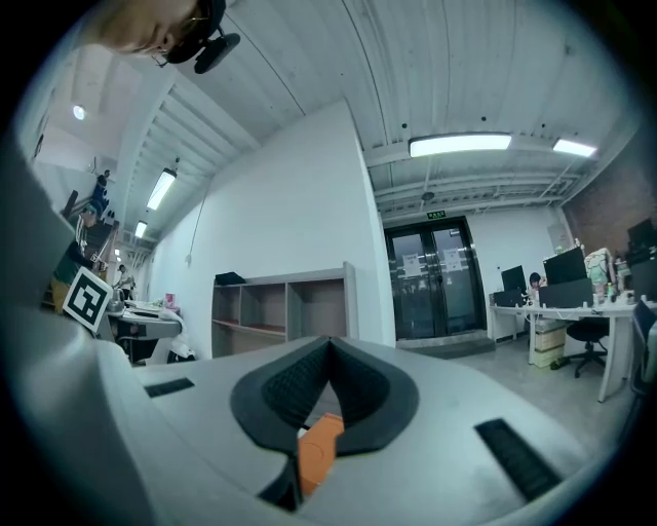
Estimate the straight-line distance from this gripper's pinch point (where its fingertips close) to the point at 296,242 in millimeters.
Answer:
739

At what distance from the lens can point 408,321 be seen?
9.122 feet

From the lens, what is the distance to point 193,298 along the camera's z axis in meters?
1.137

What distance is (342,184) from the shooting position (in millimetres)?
797

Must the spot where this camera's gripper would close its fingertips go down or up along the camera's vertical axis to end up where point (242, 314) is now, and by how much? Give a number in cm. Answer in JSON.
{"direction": "down", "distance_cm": 24.9}

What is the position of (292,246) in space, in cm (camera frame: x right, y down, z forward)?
(-21.7, -5.3, 81.7)

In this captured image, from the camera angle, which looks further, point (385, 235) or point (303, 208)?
point (385, 235)

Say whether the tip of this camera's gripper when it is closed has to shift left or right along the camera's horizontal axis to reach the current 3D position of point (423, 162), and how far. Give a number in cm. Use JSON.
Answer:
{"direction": "right", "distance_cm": 127.8}

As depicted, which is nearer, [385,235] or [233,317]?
[233,317]

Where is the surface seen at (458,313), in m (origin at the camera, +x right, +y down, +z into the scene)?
(2.520, 1.158, 2.437)

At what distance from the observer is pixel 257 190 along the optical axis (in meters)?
1.091

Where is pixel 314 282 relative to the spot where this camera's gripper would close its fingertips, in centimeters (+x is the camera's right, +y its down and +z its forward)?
(-6.3, 5.3, 50.8)

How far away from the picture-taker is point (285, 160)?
41.49 inches

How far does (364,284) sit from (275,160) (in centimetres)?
119.2

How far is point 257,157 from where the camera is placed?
1.265 m

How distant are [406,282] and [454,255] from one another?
1190 millimetres

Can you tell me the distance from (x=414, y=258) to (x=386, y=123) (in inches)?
100.66

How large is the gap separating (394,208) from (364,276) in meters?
2.730

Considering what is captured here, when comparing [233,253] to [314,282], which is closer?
[314,282]

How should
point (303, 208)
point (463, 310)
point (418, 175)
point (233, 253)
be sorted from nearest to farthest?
1. point (303, 208)
2. point (233, 253)
3. point (418, 175)
4. point (463, 310)

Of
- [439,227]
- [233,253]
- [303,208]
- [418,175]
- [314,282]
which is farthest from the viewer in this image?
[439,227]

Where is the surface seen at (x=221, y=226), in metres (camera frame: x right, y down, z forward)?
(-0.989, -0.262, 1.184)

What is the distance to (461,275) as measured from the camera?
2.572 meters

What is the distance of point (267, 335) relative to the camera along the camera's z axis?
74.5 centimetres

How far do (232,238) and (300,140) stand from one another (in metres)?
0.963

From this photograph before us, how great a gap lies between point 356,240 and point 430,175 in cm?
216.6

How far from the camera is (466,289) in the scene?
2474mm
